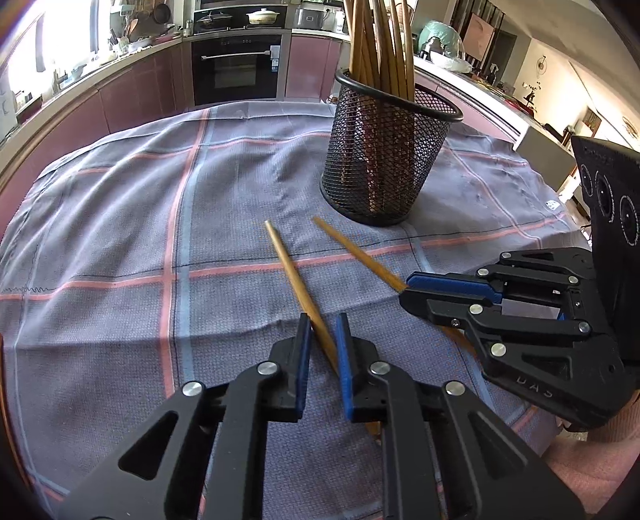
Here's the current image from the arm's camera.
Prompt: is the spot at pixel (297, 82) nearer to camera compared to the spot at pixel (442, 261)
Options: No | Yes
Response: No

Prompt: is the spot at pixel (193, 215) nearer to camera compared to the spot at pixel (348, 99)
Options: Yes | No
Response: No

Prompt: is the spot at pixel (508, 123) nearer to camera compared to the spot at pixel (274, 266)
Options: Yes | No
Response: No

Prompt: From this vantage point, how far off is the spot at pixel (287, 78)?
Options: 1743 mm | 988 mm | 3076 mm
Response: 1743 mm

